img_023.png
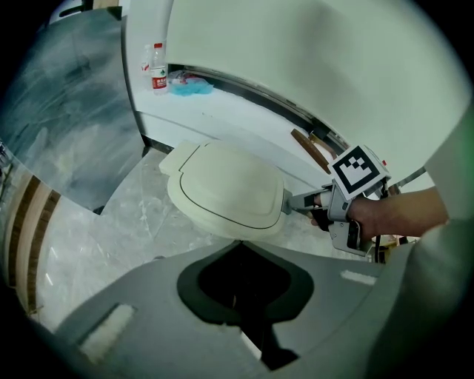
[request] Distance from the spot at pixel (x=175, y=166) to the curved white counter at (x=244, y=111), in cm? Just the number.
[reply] 40.0
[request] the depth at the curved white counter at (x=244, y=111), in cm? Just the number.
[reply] 43.5
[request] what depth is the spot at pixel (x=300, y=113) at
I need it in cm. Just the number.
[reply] 51.6
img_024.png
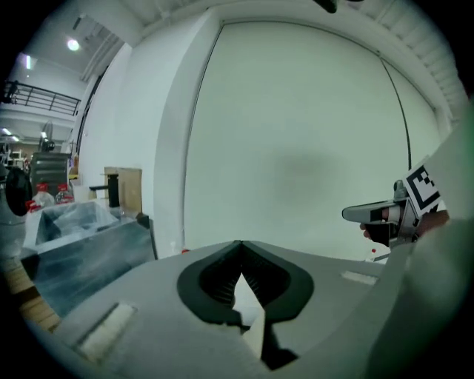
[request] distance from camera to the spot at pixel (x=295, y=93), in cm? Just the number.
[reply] 45.1
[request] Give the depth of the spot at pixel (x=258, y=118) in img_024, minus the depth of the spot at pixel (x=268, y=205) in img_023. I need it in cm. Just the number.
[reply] 27.5
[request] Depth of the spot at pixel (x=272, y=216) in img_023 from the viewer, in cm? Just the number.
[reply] 22.5
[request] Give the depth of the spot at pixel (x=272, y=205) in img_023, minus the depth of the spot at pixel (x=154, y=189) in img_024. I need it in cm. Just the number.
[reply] -19.8
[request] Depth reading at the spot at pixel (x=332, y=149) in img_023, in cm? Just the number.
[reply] 50.3
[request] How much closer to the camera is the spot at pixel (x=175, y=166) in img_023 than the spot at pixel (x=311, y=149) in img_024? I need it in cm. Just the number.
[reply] 25.9
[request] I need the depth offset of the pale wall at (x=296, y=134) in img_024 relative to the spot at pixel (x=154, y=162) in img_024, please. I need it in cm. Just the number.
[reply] 6.5
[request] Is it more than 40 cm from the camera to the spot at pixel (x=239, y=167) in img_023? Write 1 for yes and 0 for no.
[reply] 0
